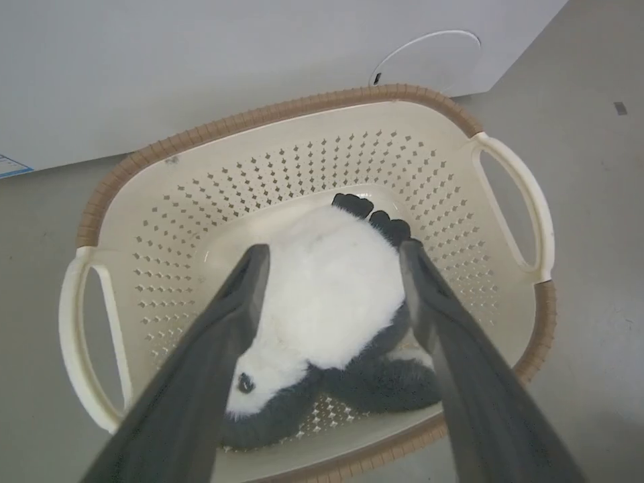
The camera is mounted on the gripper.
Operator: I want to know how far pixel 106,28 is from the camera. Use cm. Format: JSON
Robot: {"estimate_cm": 21.5}
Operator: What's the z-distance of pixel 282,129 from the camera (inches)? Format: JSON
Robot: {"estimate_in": 10.3}
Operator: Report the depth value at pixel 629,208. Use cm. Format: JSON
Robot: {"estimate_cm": 40.0}
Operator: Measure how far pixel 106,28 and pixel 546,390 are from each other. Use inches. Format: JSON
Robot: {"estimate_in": 20.7}
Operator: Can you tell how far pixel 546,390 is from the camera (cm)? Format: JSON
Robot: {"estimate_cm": 35.8}
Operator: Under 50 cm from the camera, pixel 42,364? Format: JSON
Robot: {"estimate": true}
